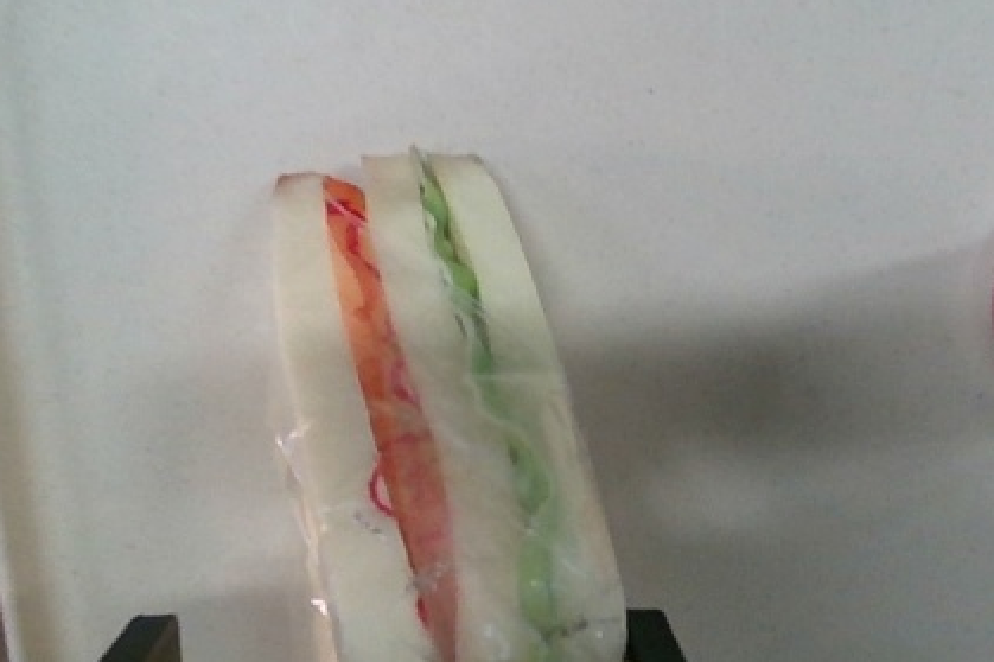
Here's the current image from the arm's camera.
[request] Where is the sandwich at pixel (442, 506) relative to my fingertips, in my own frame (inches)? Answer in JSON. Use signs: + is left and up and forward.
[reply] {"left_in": -0.4, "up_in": 1.1, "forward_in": -1.0}
